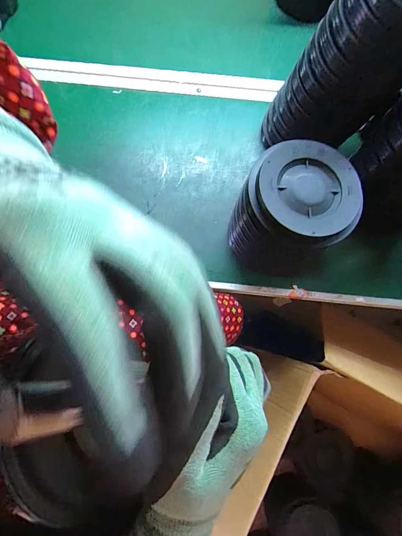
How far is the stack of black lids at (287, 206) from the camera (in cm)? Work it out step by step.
Opposite edges: (234, 206), (363, 206)
Physical span ≈ 16.2 cm
Span in pixels = 363 − 234 = 129 px
Focal length ≈ 290 px
Depth = focal length × physical span / span in pixels = 290 × 16.2 / 129 = 36.4 cm
